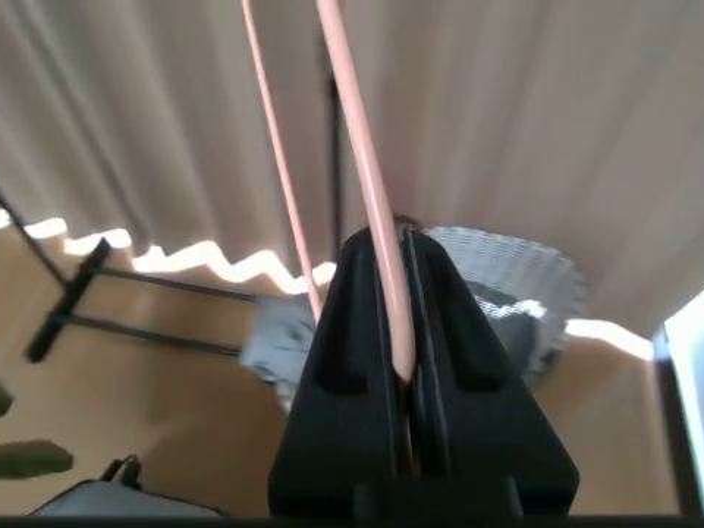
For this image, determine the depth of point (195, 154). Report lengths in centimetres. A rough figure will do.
approximately 101 cm

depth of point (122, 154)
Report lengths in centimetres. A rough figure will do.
approximately 106 cm

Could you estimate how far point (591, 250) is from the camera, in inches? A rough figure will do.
approximately 40 in

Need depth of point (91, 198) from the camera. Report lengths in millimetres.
approximately 1275 mm

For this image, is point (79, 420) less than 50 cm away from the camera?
nope

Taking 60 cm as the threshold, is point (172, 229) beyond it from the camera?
yep

